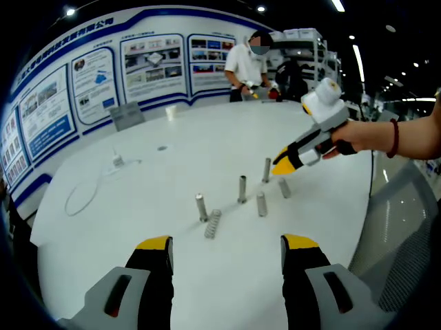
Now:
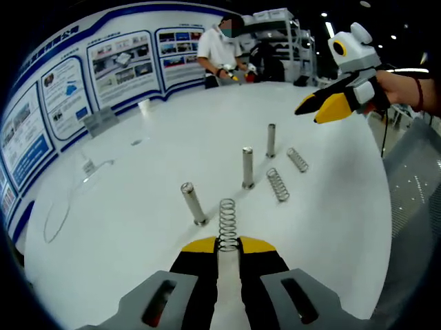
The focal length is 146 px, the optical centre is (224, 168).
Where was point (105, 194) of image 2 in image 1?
[133, 187]
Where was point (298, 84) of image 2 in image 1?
hidden
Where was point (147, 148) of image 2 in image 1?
[171, 156]
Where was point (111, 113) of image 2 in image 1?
[137, 108]
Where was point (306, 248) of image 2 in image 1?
[268, 251]
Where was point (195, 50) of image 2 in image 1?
[224, 60]
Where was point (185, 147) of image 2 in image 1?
[202, 162]
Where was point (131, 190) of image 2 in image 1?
[156, 188]
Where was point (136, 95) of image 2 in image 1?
[163, 95]
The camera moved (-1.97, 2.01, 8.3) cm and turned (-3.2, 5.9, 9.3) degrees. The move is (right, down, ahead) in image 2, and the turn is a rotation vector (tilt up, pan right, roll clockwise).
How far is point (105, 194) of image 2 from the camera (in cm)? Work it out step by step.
Match in image 1: (133, 187)
Lens distortion: too large to triangulate
Depth ≈ 21.6 cm
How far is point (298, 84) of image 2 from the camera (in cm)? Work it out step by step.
Match in image 1: hidden, so can't triangulate
Depth ≈ 110.0 cm
